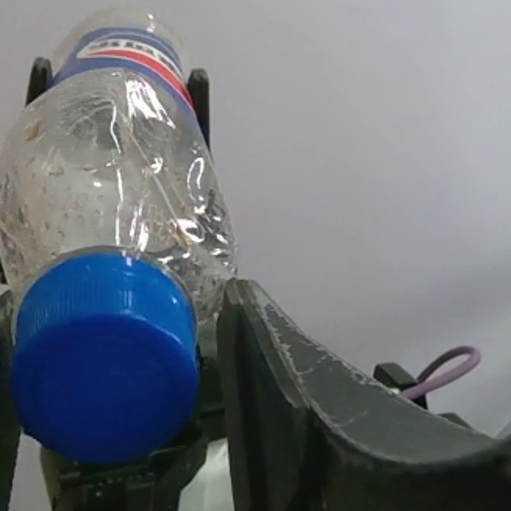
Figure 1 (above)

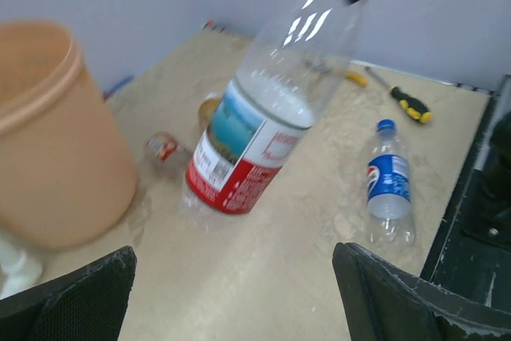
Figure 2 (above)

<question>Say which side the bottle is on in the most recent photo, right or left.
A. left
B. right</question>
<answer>B</answer>
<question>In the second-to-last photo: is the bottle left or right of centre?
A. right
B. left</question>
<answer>B</answer>
